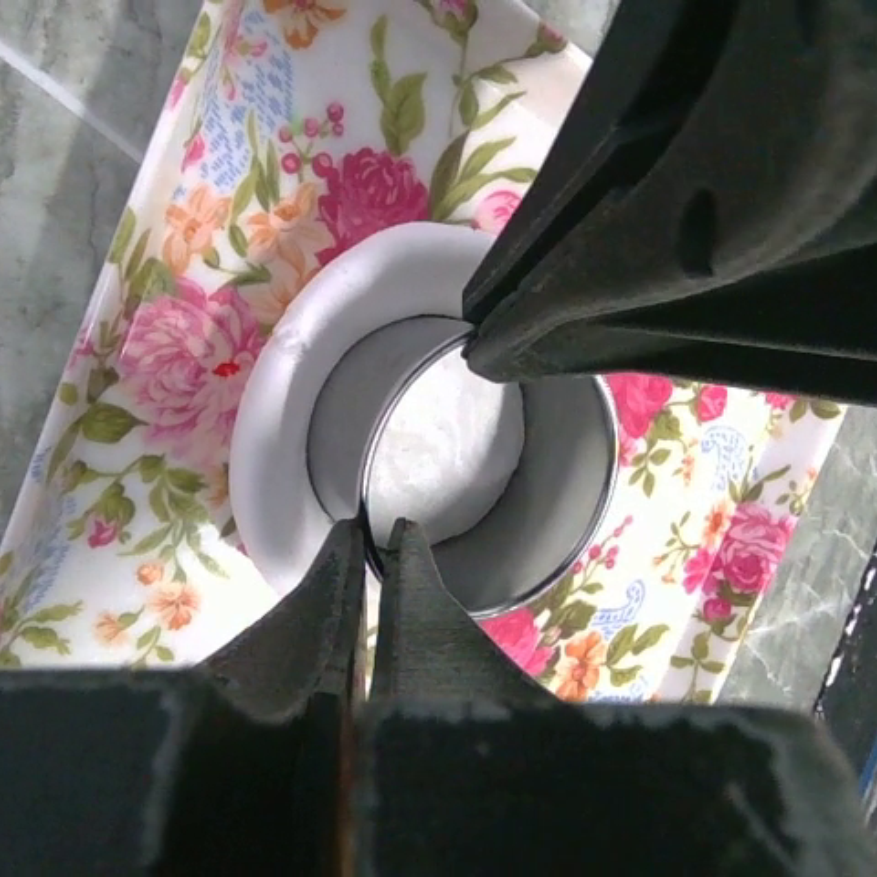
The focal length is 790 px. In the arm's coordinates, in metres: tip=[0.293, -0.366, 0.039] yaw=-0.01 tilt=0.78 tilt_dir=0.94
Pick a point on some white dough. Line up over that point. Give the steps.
White dough: at (450, 443)
Going straight down, the gripper lands at: (320, 487)
Offset right in the picture ~ 0.026 m
Offset up in the picture ~ 0.010 m
Picture right, in the arm's axes = (cos(yaw), sin(yaw)) = (cos(-0.01), sin(-0.01)) = (1.000, -0.010)
Picture up, in the arm's axes = (-sin(yaw), cos(yaw)) = (0.010, 1.000)
Move = offset right * picture right + offset up * picture up = 0.026 * (1.000, -0.010) + 0.010 * (0.010, 1.000) = (0.026, 0.010) m
Target = tip + move = (0.293, -0.366) + (0.026, 0.010) = (0.319, -0.356) m
Length of the move = sqrt(0.026**2 + 0.010**2) = 0.028 m
Lined up to begin with (within 0.02 m)? 0.028 >= 0.02, so no
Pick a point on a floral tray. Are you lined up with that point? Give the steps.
Floral tray: at (364, 117)
Going straight down, the gripper lands at: (320, 487)
Offset right in the picture ~ 0.009 m
Offset up in the picture ~ 0.077 m
Picture right, in the arm's axes = (cos(yaw), sin(yaw)) = (cos(-0.01), sin(-0.01)) = (1.000, -0.010)
Picture up, in the arm's axes = (-sin(yaw), cos(yaw)) = (0.010, 1.000)
Move = offset right * picture right + offset up * picture up = 0.009 * (1.000, -0.010) + 0.077 * (0.010, 1.000) = (0.010, 0.077) m
Target = tip + move = (0.293, -0.366) + (0.010, 0.077) = (0.303, -0.289) m
Length of the move = sqrt(0.010**2 + 0.077**2) = 0.078 m
Lined up (within 0.02 m)? 0.078 >= 0.02, so no
